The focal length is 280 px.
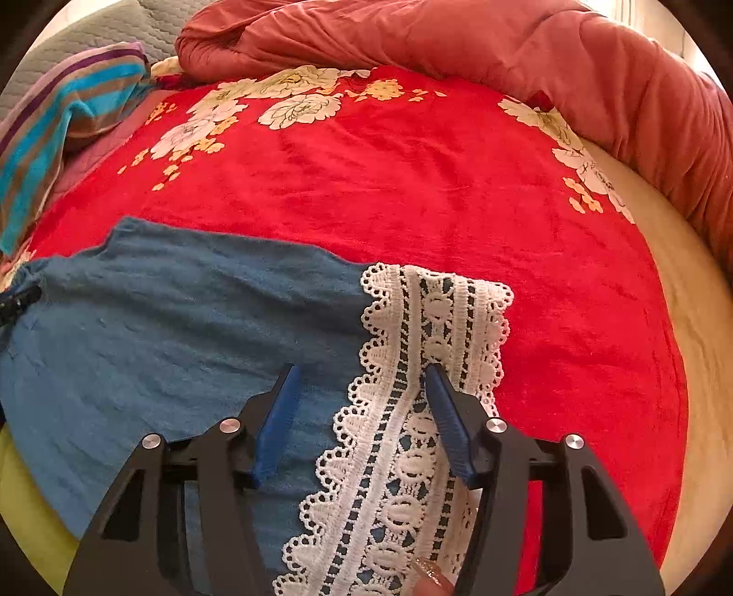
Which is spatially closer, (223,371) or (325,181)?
(223,371)

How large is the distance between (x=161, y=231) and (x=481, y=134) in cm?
31.1

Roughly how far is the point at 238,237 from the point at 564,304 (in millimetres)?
193

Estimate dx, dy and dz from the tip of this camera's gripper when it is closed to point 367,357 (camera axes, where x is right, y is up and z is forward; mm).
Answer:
(0, 13, -14)

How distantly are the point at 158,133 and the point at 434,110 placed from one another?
1.523 ft

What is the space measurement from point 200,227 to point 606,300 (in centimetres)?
28.2

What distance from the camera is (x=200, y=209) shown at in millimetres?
194

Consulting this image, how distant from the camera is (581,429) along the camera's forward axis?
8.9 centimetres

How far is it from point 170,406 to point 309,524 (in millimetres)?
83

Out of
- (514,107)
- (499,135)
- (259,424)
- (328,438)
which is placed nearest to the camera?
(259,424)

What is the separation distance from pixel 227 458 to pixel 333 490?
1.78 inches

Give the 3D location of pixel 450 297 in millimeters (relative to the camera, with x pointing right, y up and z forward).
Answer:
(34, 2, 108)

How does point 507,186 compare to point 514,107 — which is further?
point 514,107

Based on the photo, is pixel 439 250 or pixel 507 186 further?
pixel 507 186

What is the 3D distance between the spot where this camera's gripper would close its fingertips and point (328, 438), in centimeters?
3.9

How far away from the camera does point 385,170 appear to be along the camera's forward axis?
8.21 inches

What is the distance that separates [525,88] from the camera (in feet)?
0.958

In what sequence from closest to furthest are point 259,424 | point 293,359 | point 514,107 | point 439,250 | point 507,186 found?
point 259,424 → point 293,359 → point 439,250 → point 507,186 → point 514,107

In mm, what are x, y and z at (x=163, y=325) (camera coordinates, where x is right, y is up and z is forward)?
(-113, -13, 129)

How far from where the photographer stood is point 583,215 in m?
0.164

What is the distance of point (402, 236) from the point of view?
164 mm

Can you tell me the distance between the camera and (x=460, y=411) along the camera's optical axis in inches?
3.18

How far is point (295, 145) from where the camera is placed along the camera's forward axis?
0.241 m

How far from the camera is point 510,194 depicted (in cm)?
18.0

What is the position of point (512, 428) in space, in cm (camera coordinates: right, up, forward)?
(4.4, -3.8, 6.9)

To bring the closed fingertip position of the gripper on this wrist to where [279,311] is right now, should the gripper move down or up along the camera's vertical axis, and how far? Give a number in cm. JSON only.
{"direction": "up", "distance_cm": 3.2}

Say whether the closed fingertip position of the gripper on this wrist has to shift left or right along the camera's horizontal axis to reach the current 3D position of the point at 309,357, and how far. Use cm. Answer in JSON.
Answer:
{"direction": "left", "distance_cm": 2.5}
